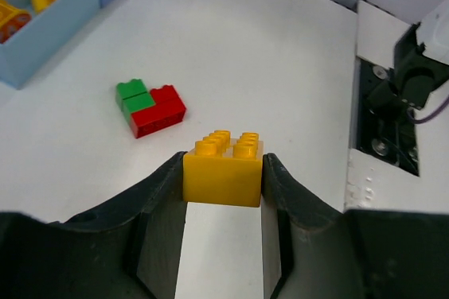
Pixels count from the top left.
<question>will need to grip the yellow brick seen at (221, 174), how wide is it
(Unit: centimetres)</question>
<answer>3.0 centimetres</answer>
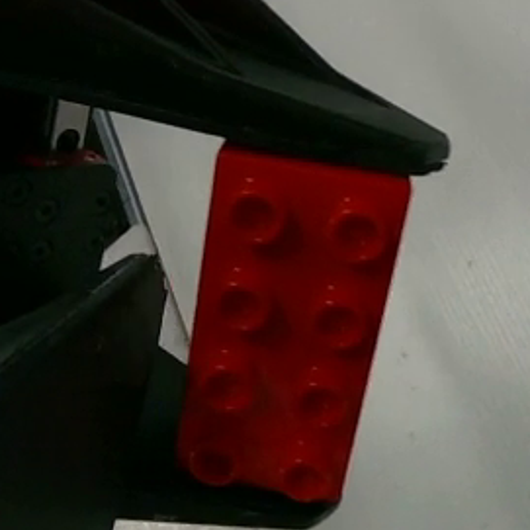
<question>will need to grip the brick seen at (294, 323), how wide is it
1: 1.6 centimetres 2: 3.1 centimetres 3: 6.0 centimetres</question>
<answer>2: 3.1 centimetres</answer>
